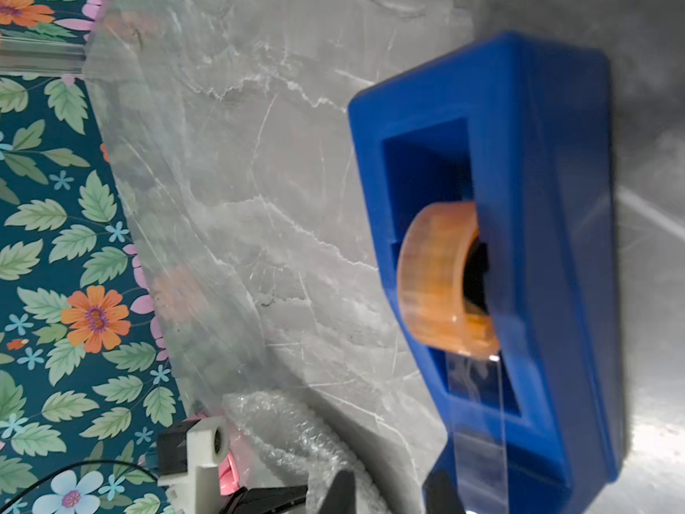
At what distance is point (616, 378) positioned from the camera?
5.28 inches

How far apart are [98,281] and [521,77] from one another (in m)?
0.760

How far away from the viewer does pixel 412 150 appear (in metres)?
0.121

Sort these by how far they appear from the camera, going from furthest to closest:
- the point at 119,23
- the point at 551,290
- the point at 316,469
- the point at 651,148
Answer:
the point at 119,23 > the point at 316,469 > the point at 651,148 > the point at 551,290

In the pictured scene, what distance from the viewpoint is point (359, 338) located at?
25.3cm

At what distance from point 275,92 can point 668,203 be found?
225 mm

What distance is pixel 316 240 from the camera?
0.264m

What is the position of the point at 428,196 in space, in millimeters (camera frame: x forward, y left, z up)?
(125, -29, 18)

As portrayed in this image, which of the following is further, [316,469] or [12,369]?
[12,369]

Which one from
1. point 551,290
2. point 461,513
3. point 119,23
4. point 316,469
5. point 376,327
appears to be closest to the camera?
point 461,513

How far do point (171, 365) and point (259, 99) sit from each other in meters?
0.618

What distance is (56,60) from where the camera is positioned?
64.0 centimetres

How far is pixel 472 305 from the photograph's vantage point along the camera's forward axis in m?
0.101

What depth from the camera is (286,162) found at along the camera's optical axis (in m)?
0.271

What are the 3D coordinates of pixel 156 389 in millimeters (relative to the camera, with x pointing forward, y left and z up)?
(738, 349, -235)

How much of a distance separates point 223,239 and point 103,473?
57.4cm

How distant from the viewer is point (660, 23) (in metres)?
0.114

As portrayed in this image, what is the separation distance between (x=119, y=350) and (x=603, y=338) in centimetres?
76.7

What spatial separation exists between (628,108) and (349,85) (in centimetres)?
13.3

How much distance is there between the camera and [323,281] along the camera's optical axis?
268 mm

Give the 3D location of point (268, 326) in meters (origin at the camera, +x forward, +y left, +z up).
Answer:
(0.344, 0.064, -0.058)

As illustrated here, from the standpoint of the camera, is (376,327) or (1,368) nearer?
(376,327)
